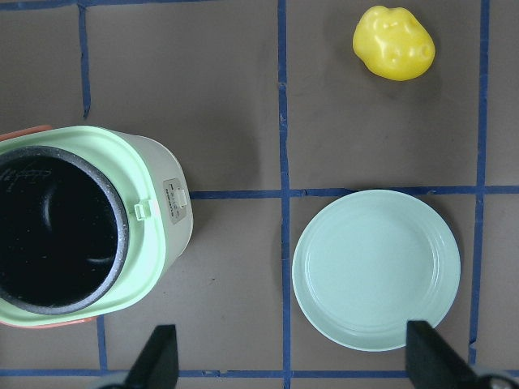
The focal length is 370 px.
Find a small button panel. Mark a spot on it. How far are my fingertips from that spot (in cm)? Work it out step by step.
Where the fingertips would meet: at (289, 332), depth ~ 16.0 cm
Small button panel: at (173, 203), depth ~ 37.0 cm
Forward = object depth - fingertip depth = 37.0 - 16.0 = 21.0 cm
Right of the fingertips ~ -10.0 cm
Down from the fingertips ~ -4.9 cm
Straight-line distance = sqrt(forward**2 + right**2 + down**2) = sqrt(21.0**2 + (-10.0)**2 + (-4.9)**2) = 23.8 cm
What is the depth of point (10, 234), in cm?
36.2
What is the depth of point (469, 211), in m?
0.464
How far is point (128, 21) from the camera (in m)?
0.457
